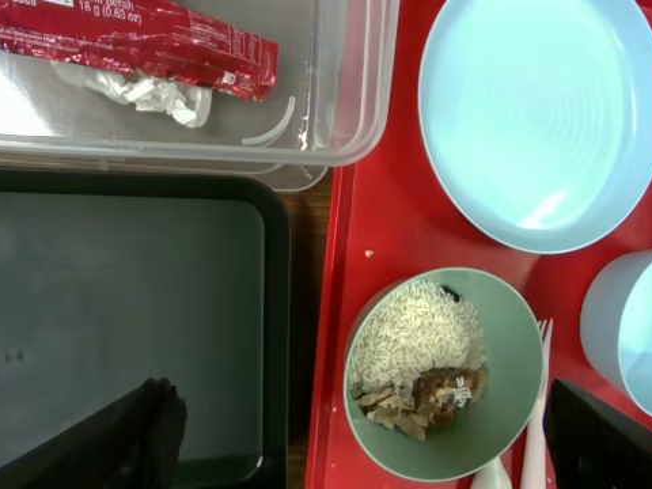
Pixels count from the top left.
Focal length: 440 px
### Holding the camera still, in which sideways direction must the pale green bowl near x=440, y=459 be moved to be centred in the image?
left

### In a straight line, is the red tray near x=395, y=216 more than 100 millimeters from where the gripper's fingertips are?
yes

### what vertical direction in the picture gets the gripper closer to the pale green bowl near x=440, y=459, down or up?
down

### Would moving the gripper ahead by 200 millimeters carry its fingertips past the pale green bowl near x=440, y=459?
yes

